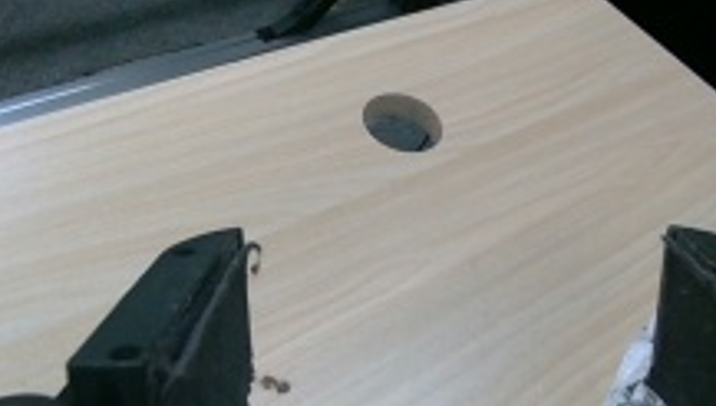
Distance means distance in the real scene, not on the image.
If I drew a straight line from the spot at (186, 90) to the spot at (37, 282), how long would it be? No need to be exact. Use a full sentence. The distance of the spot at (186, 90) from the spot at (37, 282) is about 6 inches.
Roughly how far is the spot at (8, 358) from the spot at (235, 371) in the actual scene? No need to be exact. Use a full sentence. The direct distance between the spot at (8, 358) and the spot at (235, 371) works out to 9 inches.
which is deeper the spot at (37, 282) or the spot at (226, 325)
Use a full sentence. Comparing how far the spot at (37, 282) and the spot at (226, 325) are from the camera, the farther is the spot at (37, 282).
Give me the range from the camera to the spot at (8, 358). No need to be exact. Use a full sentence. From the viewpoint of this photo, the spot at (8, 358) is 12 inches away.
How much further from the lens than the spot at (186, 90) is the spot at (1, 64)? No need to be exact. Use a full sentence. The additional distance from the camera to the spot at (1, 64), beyond the spot at (186, 90), is 33 inches.
